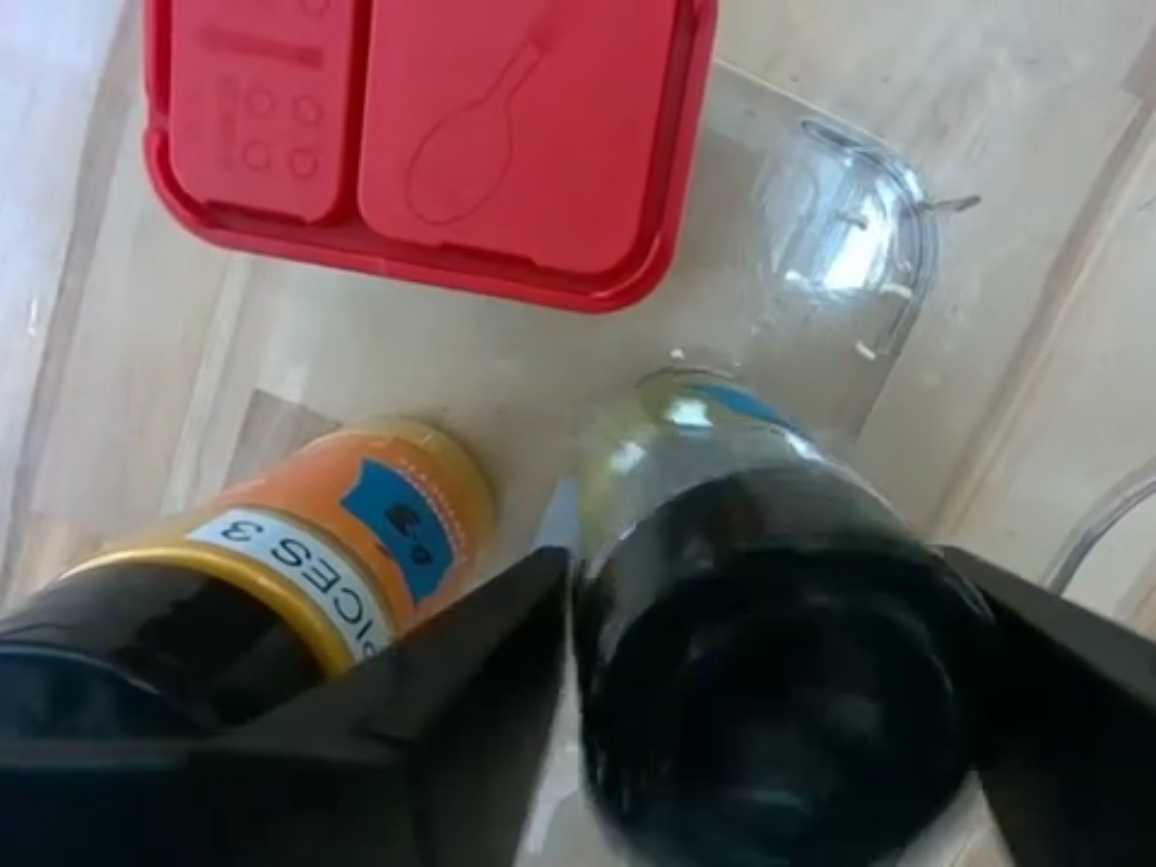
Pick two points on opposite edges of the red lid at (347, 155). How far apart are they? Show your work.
Actual size ≈ 6.6 cm
Edge pixels: (148, 155), (692, 155)
Size in the image = 692 - 148 = 544 px
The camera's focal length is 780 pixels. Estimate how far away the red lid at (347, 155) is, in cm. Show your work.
Distance from the camera = focal length × actual size / size in the image = 780 × 6.6 / 544 = 9.5 cm
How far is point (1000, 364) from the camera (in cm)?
18.5
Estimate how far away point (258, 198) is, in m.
0.09
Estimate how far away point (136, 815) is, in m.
0.04
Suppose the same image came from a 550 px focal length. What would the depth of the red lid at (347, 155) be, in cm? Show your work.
Distance from the camera = focal length × actual size / size in the image = 550 × 6.6 / 544 = 6.7 cm
